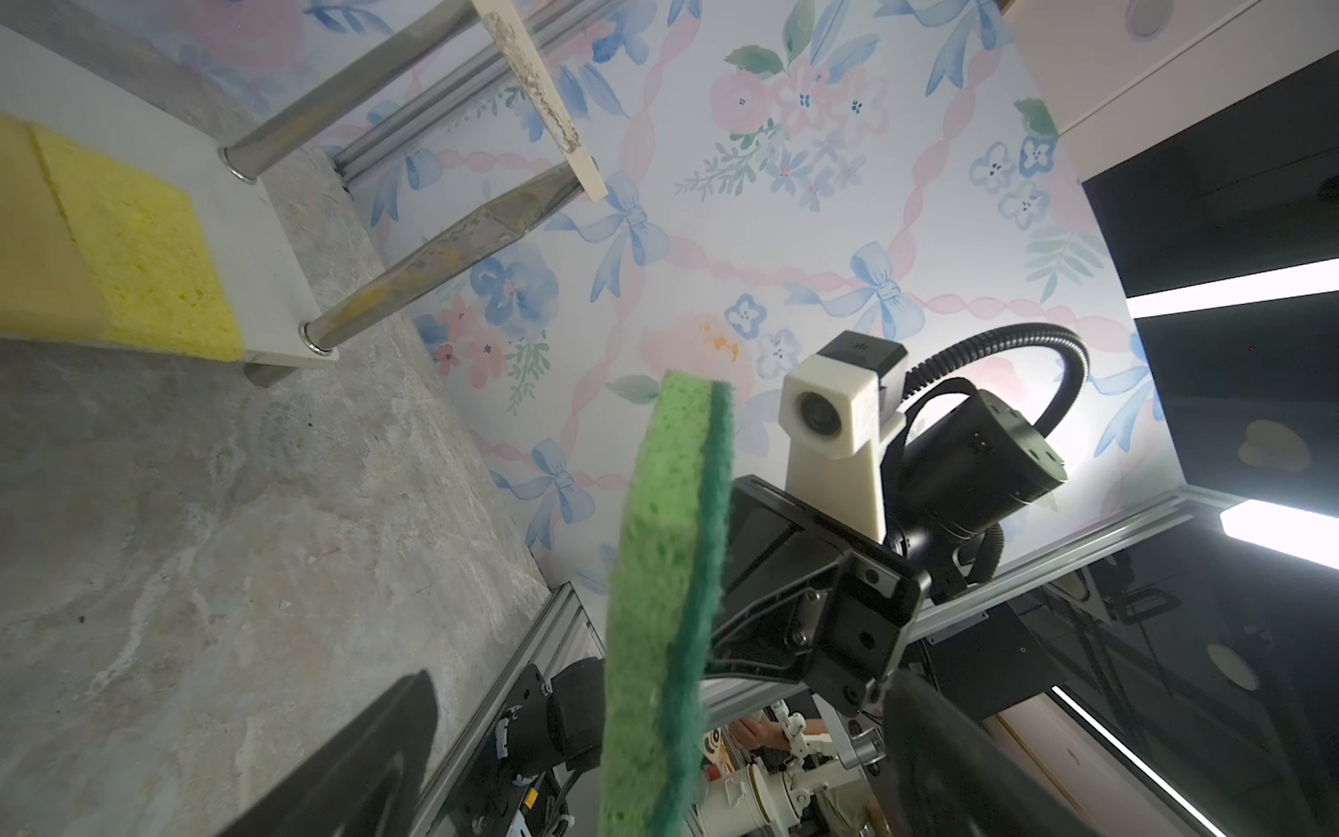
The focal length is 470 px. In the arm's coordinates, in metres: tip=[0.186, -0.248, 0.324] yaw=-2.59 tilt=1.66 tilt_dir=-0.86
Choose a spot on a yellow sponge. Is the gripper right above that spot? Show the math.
Yellow sponge: pixel (132, 224)
Going straight down, the gripper lands at: (654, 701)
Gap right in the picture ≈ -0.252 m
Gap up in the picture ≈ 0.239 m
Picture right, in the arm's axes = (cos(yaw), sin(yaw)) = (cos(-2.59), sin(-2.59)) = (-0.852, -0.524)
Picture up, in the arm's axes = (-sin(yaw), cos(yaw)) = (0.524, -0.852)
Move = gap right × picture right + gap up × picture up = -0.252 × (-0.852, -0.524) + 0.239 × (0.524, -0.852) = (0.340, -0.072) m
Goal = tip + move = (0.186, -0.248) + (0.340, -0.072) = (0.526, -0.320) m
Length of the move = √(0.340² + (-0.072)²) = 0.348 m
Lined up (within 0.02 m)? 0.348 ≥ 0.02, so no
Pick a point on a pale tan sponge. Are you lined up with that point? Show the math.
Pale tan sponge: pixel (109, 274)
Going straight down, the gripper lands at: (654, 701)
Gap right in the picture ≈ -0.220 m
Gap up in the picture ≈ 0.205 m
Picture right, in the arm's axes = (cos(yaw), sin(yaw)) = (cos(-2.59), sin(-2.59)) = (-0.852, -0.524)
Picture up, in the arm's axes = (-sin(yaw), cos(yaw)) = (0.524, -0.852)
Move = gap right × picture right + gap up × picture up = -0.220 × (-0.852, -0.524) + 0.205 × (0.524, -0.852) = (0.295, -0.059) m
Goal = tip + move = (0.186, -0.248) + (0.295, -0.059) = (0.481, -0.307) m
Length of the move = √(0.295² + (-0.059)²) = 0.301 m
Lined up (within 0.02 m)? 0.301 ≥ 0.02, so no
